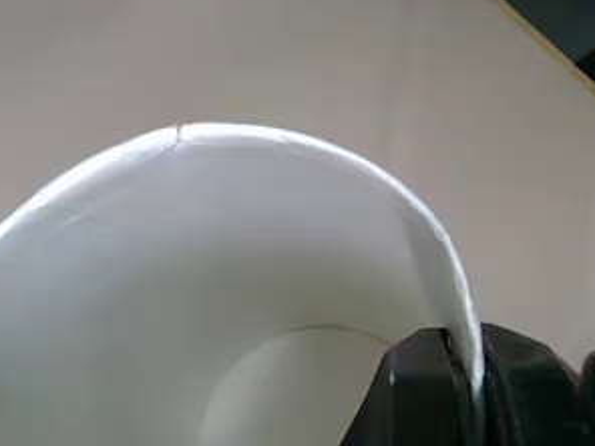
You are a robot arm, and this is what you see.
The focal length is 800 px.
Comparing the spot at (551, 428) with the spot at (214, 350), the object at greater depth is the spot at (214, 350).
Comparing how far the spot at (511, 406) and the spot at (266, 424) are from the camera, the farther is the spot at (266, 424).
Seen from the camera, the spot at (89, 193) lies at a depth of 90 millimetres.
Between the spot at (445, 390) and the spot at (202, 366), the nearer to the camera turns out to be the spot at (445, 390).
